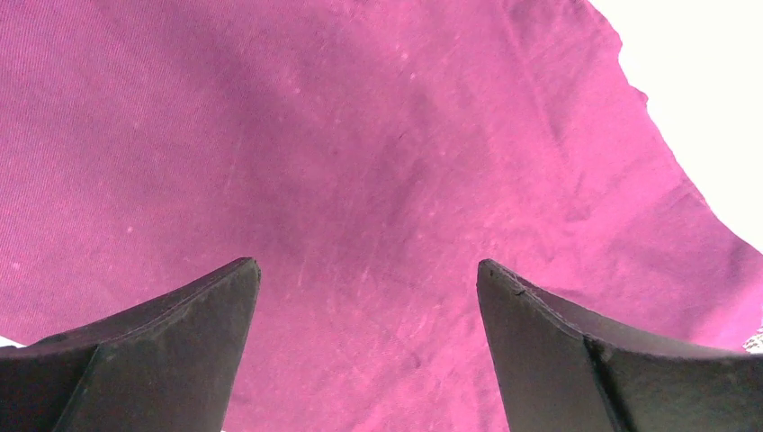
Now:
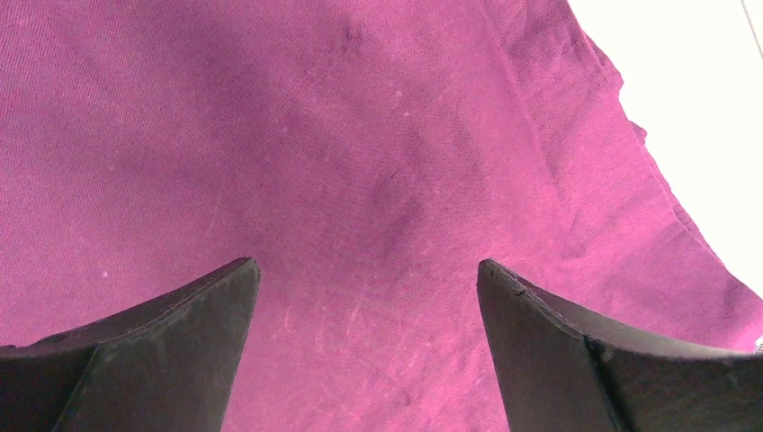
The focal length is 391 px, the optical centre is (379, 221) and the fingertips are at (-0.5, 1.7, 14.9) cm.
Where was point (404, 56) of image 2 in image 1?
[409, 19]
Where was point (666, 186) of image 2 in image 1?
[667, 149]
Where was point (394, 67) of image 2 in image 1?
[400, 30]
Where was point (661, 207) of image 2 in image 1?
[664, 169]
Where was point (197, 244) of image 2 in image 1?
[214, 201]
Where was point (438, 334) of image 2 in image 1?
[447, 296]
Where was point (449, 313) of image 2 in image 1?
[457, 275]
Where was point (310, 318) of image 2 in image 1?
[322, 278]
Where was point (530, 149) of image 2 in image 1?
[533, 110]
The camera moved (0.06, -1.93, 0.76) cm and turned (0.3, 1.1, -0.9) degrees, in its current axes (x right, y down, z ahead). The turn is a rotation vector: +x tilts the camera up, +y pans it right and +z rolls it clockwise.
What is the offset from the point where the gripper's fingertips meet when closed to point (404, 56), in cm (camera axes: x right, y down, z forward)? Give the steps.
Same point in image 1: (409, 19)
Lens distortion: small
Corrected for the turn = (409, 19) rotated by (-0.3, -1.1, 0.9) degrees = (405, 22)
Disparity in y = 22 - 56 = -34 px
Pixels from centre = 22 - 221 = -199 px
Depth = (focal length · move down - pixels from centre · move ahead) / disparity = (391 · (-1.93) - (-199) · 0.76) / (-34) = (-754.63 - (-151.24)) / (-34) = -603.39 / (-34) = 17.7 cm
Right of the camera = (x - centre x) · depth / focal length = (404 - 379) · 17.7 / 391 = 1.1 cm
Down from the camera = (y - centre y) · depth / focal length = (56 - 221) · 17.7 / 391 = -7.5 cm
From the fingertips = (right, down, depth) - fingertips = (1.1, -7.5, 17.7) - (-0.5, 1.7, 14.9) = (1.6, -9.2, 2.8) cm
Would the fingertips close on that exact spot? no
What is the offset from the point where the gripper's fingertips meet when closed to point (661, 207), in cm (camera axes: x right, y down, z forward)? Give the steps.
Same point in image 1: (664, 169)
Lens distortion: small
Corrected for the turn = (664, 169) rotated by (-0.3, -1.1, 0.9) degrees = (653, 176)
Disparity in y = 176 - 207 = -31 px
Pixels from centre = 176 - 221 = -45 px
Depth = (focal length · move down - pixels from centre · move ahead) / disparity = (391 · (-1.93) - (-45) · 0.76) / (-31) = (-754.63 - (-34.2)) / (-31) = -720.43 / (-31) = 23.2 cm
Right of the camera ≈ 17.0 cm
Down from the camera ≈ -0.8 cm
From the fingertips = (right, down, depth) - fingertips = (17.0, -0.8, 23.2) - (-0.5, 1.7, 14.9) = (17.5, -2.5, 8.3) cm
Would the fingertips close on that exact spot? no
